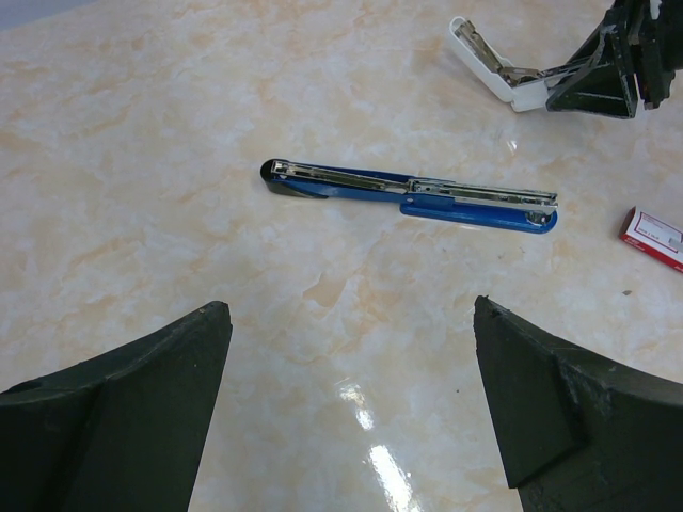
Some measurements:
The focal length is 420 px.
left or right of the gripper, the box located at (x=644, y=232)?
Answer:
right
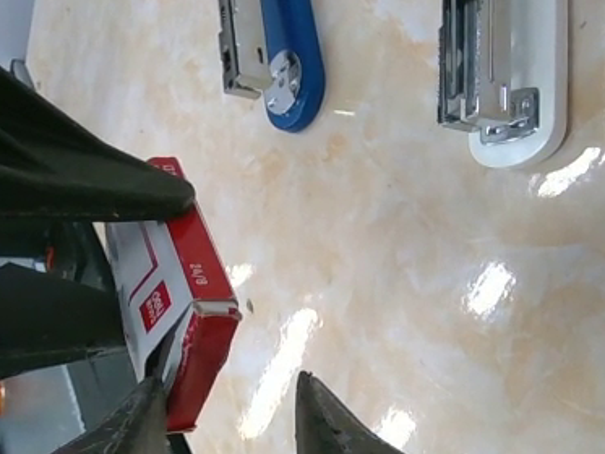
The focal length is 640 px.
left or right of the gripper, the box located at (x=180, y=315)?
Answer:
left
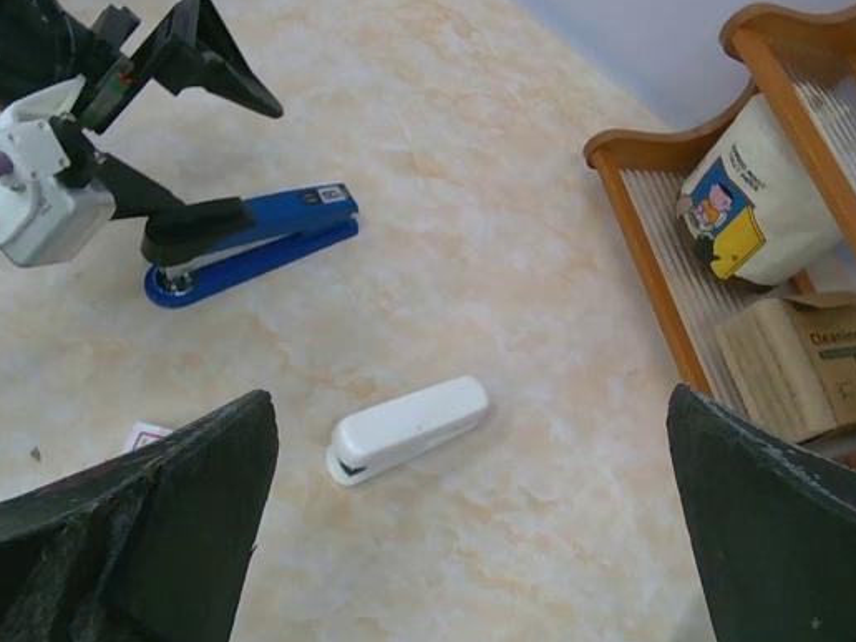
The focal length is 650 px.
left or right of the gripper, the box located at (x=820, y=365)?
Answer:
right
